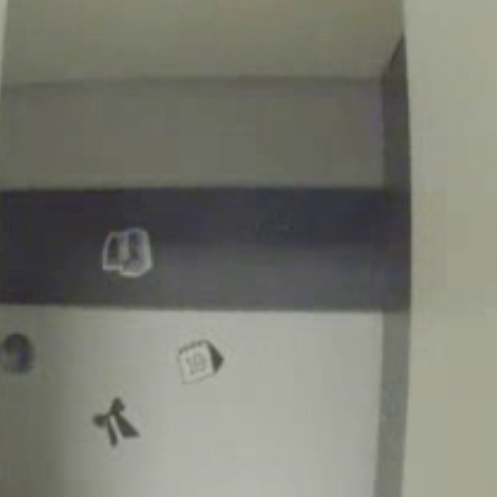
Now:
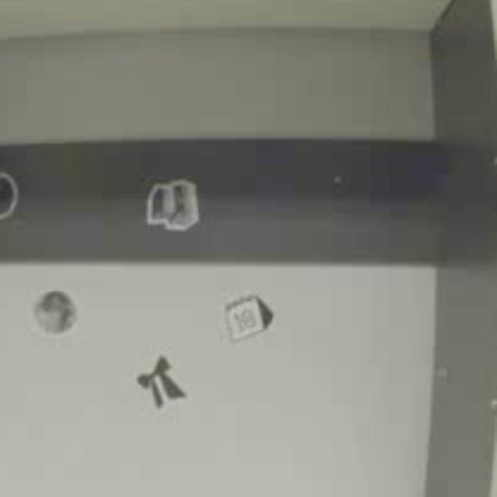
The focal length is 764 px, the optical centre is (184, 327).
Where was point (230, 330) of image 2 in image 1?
[182, 373]
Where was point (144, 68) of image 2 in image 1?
[99, 117]
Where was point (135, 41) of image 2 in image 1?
[90, 91]
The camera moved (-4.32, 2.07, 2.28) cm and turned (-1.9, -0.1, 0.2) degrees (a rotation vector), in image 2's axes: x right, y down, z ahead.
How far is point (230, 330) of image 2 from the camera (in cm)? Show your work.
In image 1: (182, 373)
Lens distortion: too large to triangulate
Estimated depth ≈ 67.9 cm
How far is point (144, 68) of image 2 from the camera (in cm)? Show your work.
In image 1: (99, 117)
Lens distortion: too large to triangulate
Estimated depth ≈ 65.4 cm
